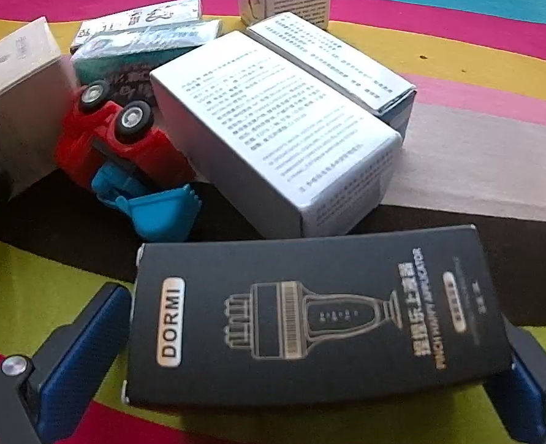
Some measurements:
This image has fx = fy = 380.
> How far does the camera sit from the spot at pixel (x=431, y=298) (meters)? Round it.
Around 0.08 m.
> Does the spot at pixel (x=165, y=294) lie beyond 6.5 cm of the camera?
yes
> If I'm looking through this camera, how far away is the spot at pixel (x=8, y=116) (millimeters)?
About 125 mm from the camera.
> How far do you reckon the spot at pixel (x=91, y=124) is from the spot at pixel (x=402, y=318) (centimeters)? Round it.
roughly 13 cm
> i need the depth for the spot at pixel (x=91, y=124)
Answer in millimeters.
Its depth is about 130 mm.
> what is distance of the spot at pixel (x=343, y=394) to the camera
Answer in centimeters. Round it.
About 7 cm.
